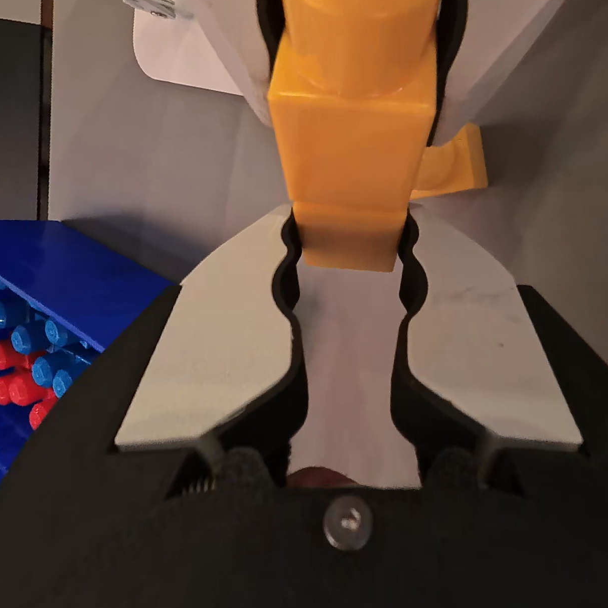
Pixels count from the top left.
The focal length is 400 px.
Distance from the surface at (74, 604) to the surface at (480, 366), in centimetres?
6.3 cm

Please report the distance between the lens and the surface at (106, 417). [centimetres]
7.3 cm

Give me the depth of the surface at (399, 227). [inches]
4.3 in

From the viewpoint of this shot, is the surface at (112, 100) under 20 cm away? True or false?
False

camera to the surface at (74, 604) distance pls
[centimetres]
5.2 cm

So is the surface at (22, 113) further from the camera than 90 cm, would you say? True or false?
False

